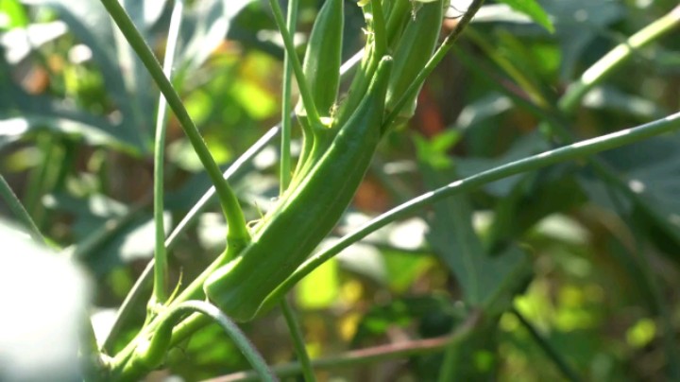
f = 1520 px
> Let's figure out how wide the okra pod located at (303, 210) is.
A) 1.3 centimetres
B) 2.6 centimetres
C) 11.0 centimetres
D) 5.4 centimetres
B
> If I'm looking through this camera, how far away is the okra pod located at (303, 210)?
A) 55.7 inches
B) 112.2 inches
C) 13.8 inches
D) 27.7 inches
D
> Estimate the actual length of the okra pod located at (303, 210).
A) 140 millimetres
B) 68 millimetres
A
